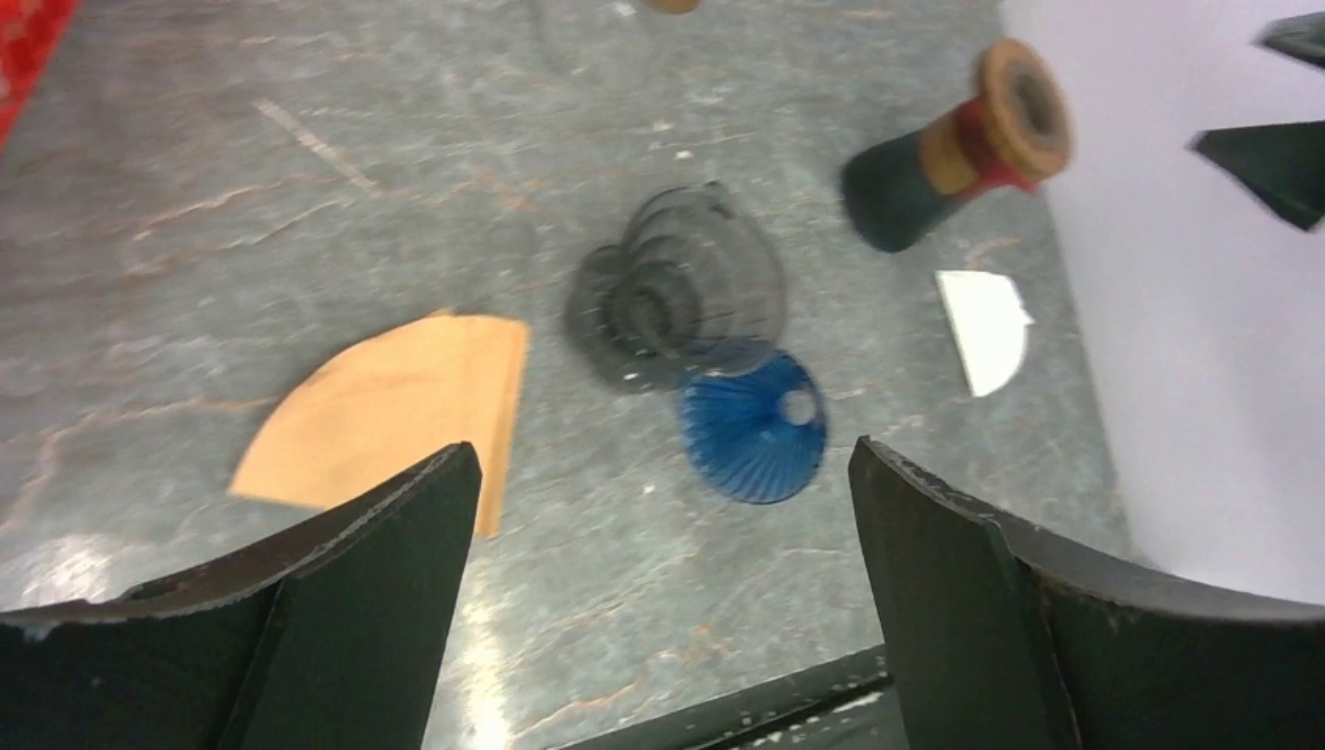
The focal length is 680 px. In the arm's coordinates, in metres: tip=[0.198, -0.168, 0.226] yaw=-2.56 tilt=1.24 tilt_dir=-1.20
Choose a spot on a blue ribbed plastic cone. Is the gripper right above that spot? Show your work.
Blue ribbed plastic cone: at (752, 414)
Spot straight below the gripper: (433, 529)
Error right in the picture ≈ 0.196 m
Error up in the picture ≈ 0.082 m
Picture right, in the arm's axes = (cos(yaw), sin(yaw)) = (cos(-2.56), sin(-2.56)) = (-0.836, -0.549)
Picture up, in the arm's axes = (-sin(yaw), cos(yaw)) = (0.549, -0.836)
Move = error right * picture right + error up * picture up = 0.196 * (-0.836, -0.549) + 0.082 * (0.549, -0.836) = (-0.119, -0.176) m
New position = tip + move = (0.198, -0.168) + (-0.119, -0.176) = (0.079, -0.344) m
Length of the move = sqrt((-0.119)^2 + (-0.176)^2) = 0.212 m
Lined up (within 0.02 m)? 0.212 >= 0.02, so no
